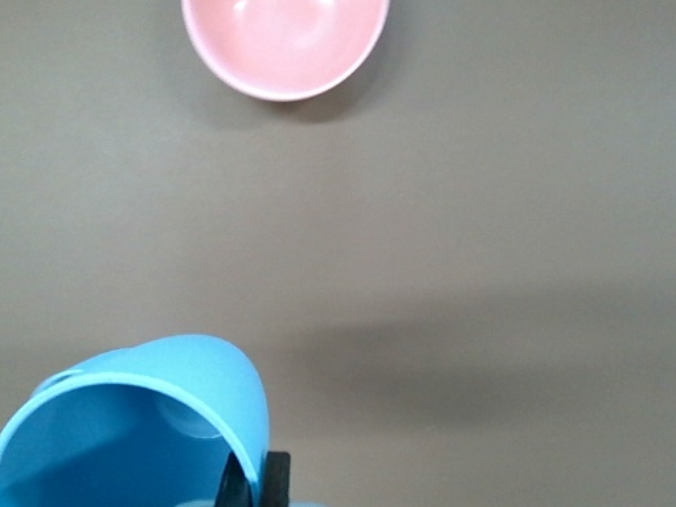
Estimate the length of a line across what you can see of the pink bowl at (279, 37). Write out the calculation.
Real size: about 12.3 cm
Opposite edges: (191, 39), (376, 39)
Apparent size = 376 - 191 = 185 px
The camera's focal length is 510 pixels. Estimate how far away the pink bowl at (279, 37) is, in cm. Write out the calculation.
Distance = focal length * real size / apparent size = 510 * 12.3 / 185 = 33.9 cm
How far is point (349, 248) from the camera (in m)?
0.413
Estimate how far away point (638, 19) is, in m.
0.374
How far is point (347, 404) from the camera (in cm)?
43.5
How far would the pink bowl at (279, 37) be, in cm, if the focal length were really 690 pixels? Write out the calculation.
Distance = focal length * real size / apparent size = 690 * 12.3 / 185 = 45.9 cm
